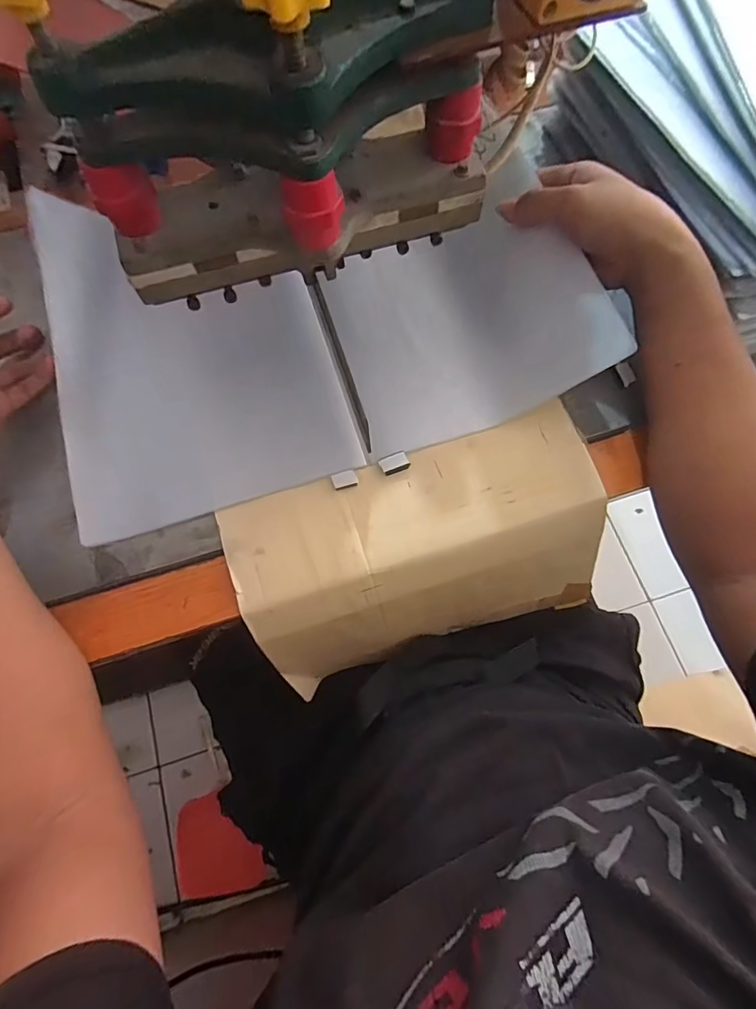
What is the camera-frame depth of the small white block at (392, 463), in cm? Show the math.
Edge pixels: (380, 469), (409, 458)
True span across the view ≈ 2.5 cm
Apparent span = √((409 − 380)² + (469 − 458)²) = 31 px
Focal length ≈ 470 px
Depth = focal length × true span ÷ apparent span = 470 × 2.5 ÷ 31 = 37.9 cm
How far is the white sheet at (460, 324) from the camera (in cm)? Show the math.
Edge pixels: (371, 452), (614, 300)
True span across the view ≈ 24.5 cm
Apparent span = √((614 − 371)² + (452 − 300)²) = 287 px
Depth = focal length × true span ÷ apparent span = 470 × 24.5 ÷ 287 = 40.1 cm
